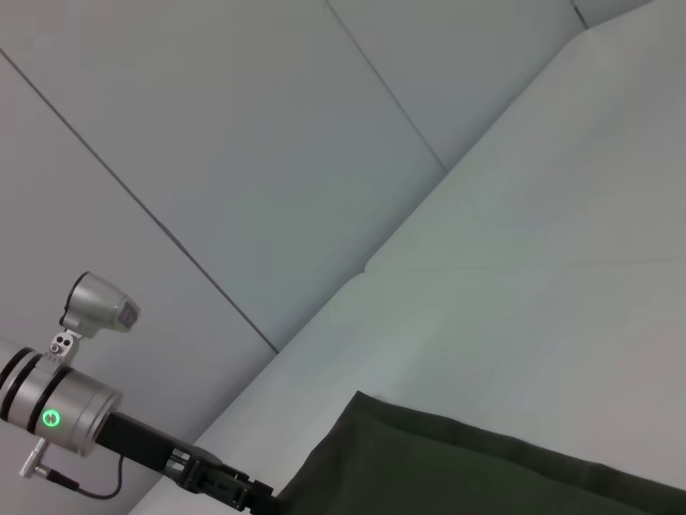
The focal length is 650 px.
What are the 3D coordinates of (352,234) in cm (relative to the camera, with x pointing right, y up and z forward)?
(0.4, 3.7, 94.4)

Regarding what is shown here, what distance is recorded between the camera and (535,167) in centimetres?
79.1

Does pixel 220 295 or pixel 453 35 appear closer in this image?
pixel 220 295

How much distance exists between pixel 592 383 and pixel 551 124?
519 millimetres

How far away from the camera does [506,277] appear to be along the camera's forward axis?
0.62 m

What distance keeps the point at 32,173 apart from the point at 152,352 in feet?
0.83

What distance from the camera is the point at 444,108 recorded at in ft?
3.33

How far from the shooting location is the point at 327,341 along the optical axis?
78.9 cm

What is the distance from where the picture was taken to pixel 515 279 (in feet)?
2.00

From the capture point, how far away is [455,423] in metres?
0.49

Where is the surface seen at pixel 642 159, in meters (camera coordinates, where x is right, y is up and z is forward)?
(0.282, 0.097, 0.629)

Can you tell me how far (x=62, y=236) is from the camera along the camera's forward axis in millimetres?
771

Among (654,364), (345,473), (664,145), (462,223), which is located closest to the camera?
(654,364)

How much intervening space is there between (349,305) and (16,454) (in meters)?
0.42

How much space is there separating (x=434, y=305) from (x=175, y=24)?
489mm

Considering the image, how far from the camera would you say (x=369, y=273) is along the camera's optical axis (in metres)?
0.88

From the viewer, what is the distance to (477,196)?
0.84m

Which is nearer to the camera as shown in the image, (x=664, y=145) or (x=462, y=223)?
(x=664, y=145)

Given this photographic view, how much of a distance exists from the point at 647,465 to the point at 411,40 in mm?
774

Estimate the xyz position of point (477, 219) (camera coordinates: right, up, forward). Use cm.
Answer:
(15.5, 4.9, 78.1)

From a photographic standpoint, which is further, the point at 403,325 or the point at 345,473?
the point at 403,325

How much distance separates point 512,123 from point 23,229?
2.236 ft

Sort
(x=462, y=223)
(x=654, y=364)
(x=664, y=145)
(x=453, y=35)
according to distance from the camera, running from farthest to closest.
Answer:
(x=453, y=35), (x=462, y=223), (x=664, y=145), (x=654, y=364)
